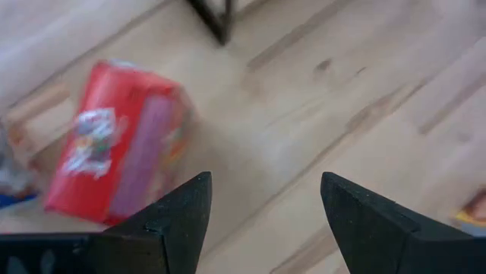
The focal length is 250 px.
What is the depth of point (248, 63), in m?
0.24
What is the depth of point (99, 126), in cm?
10.5
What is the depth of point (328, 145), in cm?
25.0
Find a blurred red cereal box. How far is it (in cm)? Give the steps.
Pixel: (114, 144)
Opposite edges: (98, 222), (149, 71)
Size in pixels = sqrt((149 - 98)^2 + (222 - 71)^2) = 159 px
True size ≈ 7.0 cm
Distance = focal length * true size / size in pixels = 250 * 7.0 / 159 = 11.0 cm
